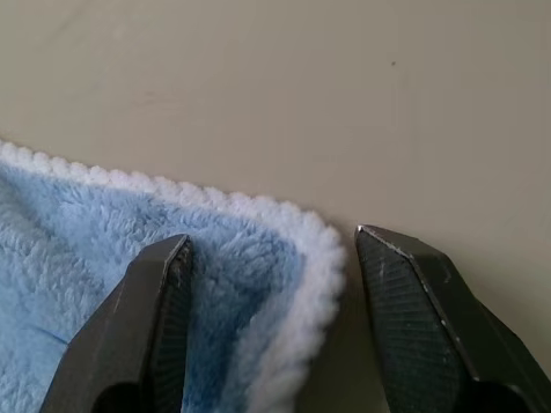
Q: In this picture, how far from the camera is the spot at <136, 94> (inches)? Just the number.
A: 5.1
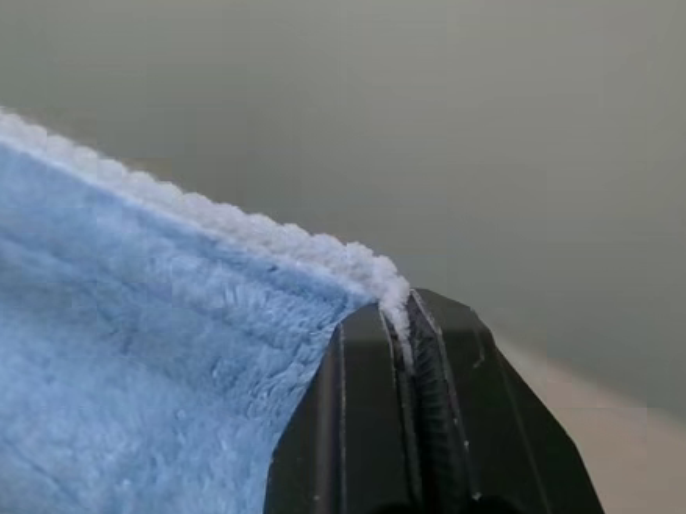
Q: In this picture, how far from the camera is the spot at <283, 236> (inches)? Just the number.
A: 4.0
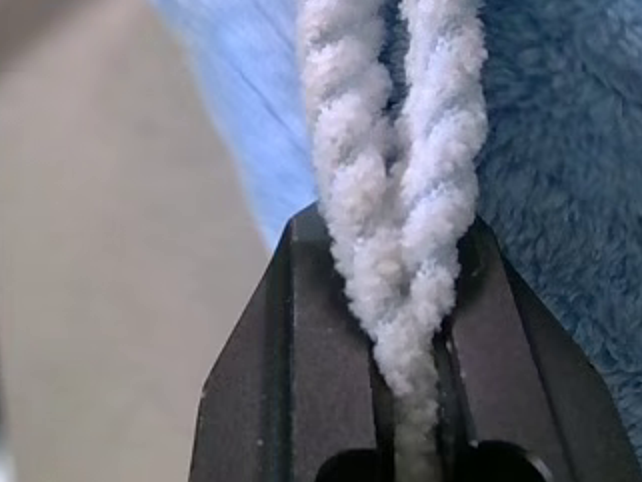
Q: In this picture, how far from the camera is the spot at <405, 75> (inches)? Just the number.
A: 2.9
